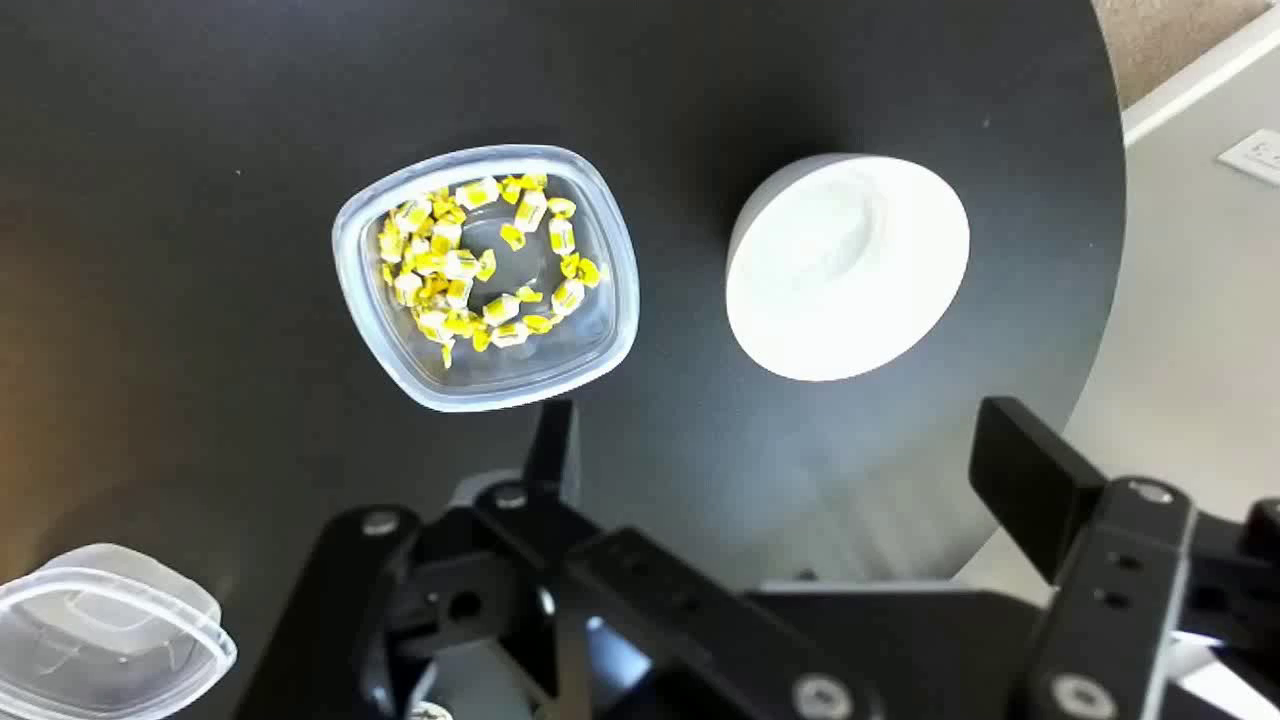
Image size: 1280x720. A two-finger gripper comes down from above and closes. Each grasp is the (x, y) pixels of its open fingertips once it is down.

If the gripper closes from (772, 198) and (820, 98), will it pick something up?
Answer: No

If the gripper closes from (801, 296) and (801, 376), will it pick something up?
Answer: Yes

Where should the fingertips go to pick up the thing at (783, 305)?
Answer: [[818, 225], [837, 132]]

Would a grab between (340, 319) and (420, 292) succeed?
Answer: Yes

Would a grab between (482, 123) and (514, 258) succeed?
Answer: Yes

